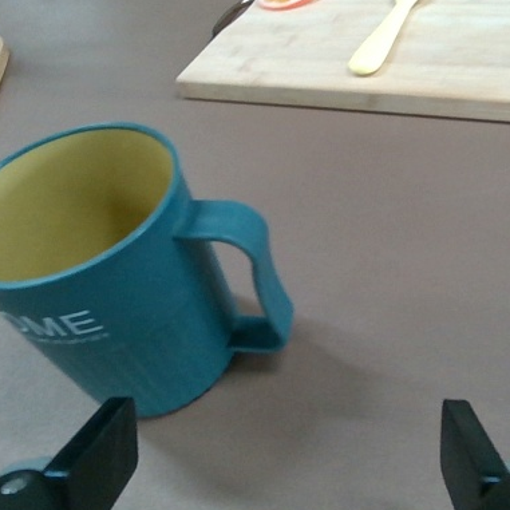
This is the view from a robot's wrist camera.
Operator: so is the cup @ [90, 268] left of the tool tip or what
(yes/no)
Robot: yes
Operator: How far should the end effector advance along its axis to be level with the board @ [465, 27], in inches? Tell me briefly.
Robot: The board @ [465, 27]: 9.1 inches.
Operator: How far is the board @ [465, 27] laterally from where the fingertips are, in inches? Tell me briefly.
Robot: It's 4.5 inches right.
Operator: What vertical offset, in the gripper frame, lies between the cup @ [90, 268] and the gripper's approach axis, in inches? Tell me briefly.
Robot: Target offset 2.1 inches up.
